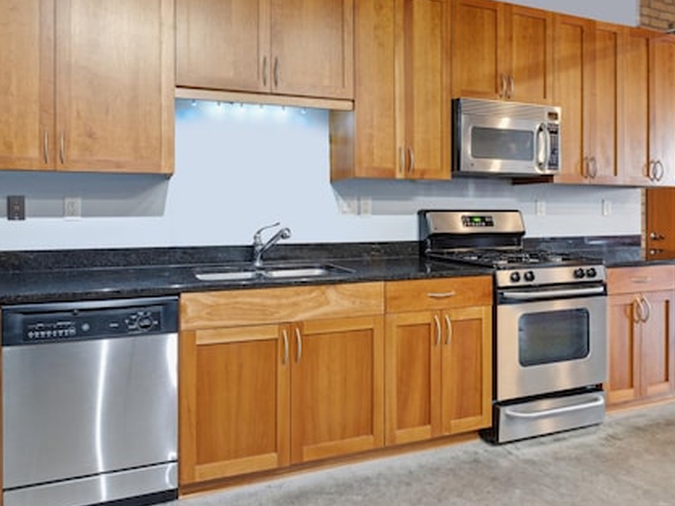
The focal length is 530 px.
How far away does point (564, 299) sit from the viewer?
297 cm

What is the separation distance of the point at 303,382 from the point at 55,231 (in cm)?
138

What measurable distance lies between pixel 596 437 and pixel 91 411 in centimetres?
256

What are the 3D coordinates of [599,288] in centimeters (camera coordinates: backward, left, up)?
(-309, -144, -19)

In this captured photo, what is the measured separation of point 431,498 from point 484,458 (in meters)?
0.50

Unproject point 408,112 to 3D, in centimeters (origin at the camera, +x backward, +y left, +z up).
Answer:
(-288, -38, 77)

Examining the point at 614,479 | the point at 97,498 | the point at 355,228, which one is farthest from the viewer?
the point at 355,228

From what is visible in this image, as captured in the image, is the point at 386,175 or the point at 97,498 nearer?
the point at 97,498

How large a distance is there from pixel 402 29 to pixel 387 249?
1.25 meters

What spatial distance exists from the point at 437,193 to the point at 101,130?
205 cm

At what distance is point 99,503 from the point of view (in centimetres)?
207

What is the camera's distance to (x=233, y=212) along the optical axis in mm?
2830

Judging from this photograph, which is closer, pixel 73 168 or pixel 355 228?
pixel 73 168

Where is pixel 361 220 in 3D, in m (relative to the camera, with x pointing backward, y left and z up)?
(-3.17, -0.14, 0.20)

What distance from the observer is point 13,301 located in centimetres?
185

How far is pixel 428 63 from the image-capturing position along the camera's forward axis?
9.51ft

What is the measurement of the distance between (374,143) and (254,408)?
1.46 m

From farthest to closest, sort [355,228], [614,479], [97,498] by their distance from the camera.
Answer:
[355,228], [614,479], [97,498]

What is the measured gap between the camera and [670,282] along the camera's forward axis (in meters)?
3.45

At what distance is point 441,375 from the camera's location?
105 inches

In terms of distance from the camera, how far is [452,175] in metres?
3.07

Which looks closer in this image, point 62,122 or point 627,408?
point 62,122

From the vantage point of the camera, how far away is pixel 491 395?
111 inches
